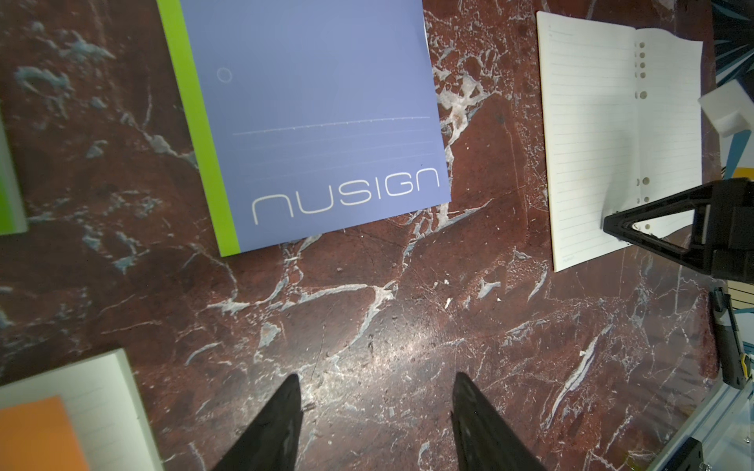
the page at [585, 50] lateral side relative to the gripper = right
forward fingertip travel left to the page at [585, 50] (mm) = 231
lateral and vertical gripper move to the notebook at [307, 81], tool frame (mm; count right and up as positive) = (-40, 93)
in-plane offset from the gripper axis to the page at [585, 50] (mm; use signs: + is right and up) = (197, 121)
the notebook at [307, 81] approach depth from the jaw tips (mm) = 112
